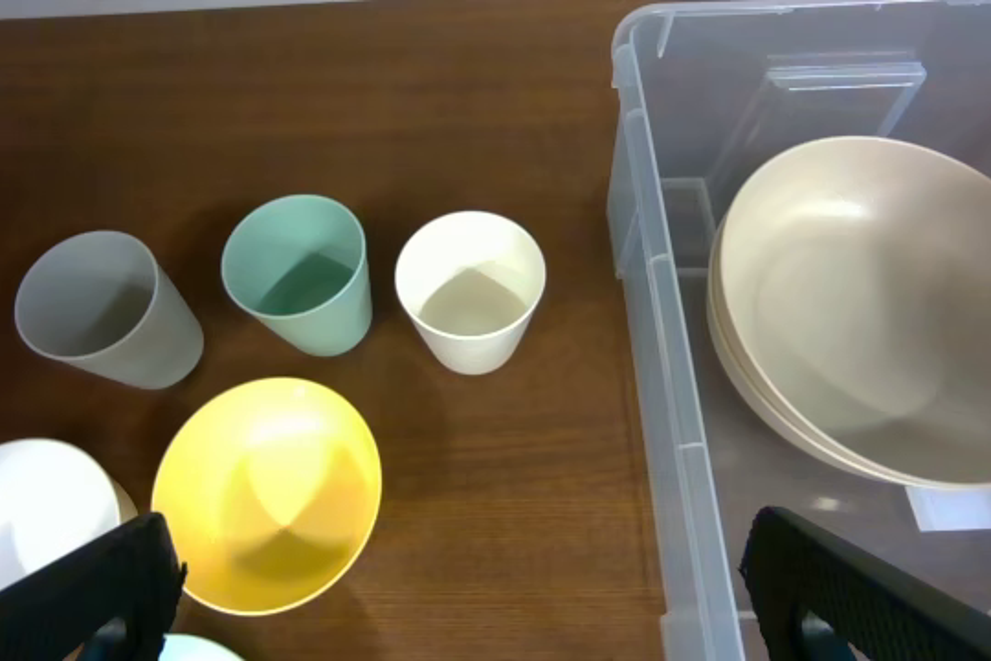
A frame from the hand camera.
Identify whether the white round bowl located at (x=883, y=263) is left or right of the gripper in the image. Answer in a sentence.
Horizontally, the white round bowl located at (x=883, y=263) is offset from the gripper to the right.
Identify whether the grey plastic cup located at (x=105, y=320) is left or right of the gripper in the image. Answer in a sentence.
Horizontally, the grey plastic cup located at (x=105, y=320) is offset from the gripper to the left.
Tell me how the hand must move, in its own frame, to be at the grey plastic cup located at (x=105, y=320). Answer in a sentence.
The hand-frame displacement from the fingertips to the grey plastic cup located at (x=105, y=320) is 22.1 centimetres left, 8.0 centimetres down and 25.5 centimetres forward.
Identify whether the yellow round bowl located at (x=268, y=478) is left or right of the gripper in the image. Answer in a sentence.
Horizontally, the yellow round bowl located at (x=268, y=478) is offset from the gripper to the left.
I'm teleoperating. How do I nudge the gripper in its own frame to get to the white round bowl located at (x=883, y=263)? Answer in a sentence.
The hand-frame displacement from the fingertips to the white round bowl located at (x=883, y=263) is 25.9 centimetres right, 5.2 centimetres down and 28.0 centimetres forward.
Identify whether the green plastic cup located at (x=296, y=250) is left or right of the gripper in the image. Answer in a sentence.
Horizontally, the green plastic cup located at (x=296, y=250) is offset from the gripper to the left.
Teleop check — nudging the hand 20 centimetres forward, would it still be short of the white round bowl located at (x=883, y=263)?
Yep.
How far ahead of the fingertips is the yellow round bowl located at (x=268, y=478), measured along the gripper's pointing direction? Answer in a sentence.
The forward distance from the fingertips along the gripper's pointing direction to the yellow round bowl located at (x=268, y=478) is 20.6 centimetres.
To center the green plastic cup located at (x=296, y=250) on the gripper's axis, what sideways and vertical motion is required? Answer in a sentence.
Aligning the claw with the green plastic cup located at (x=296, y=250) in gripper coordinates takes 10.6 centimetres left and 4.4 centimetres down.
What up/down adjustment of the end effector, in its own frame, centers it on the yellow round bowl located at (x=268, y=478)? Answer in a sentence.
The gripper's vertical error to the yellow round bowl located at (x=268, y=478), expressed in its own frame, is 15.9 centimetres down.
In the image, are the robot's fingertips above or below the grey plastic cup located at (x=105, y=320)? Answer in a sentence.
The robot's fingertips appear below the grey plastic cup located at (x=105, y=320) in the image.
